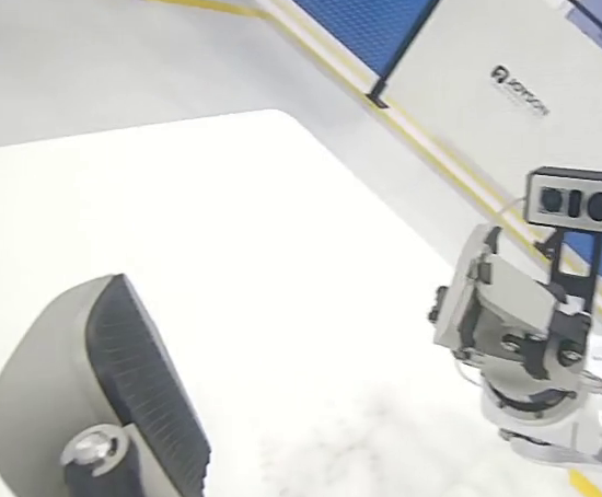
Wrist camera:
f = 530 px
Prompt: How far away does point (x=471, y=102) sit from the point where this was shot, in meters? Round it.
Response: The depth is 3.04 meters.

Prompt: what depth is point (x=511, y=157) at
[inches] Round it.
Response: About 118 inches from the camera.

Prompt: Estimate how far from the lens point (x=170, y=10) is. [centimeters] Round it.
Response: It's roughly 269 centimeters from the lens.

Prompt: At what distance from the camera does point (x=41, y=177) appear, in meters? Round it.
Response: Close to 0.46 meters.

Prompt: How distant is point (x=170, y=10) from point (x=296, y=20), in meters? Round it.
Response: I get 1.04 meters.

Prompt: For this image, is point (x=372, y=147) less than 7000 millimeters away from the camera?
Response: yes

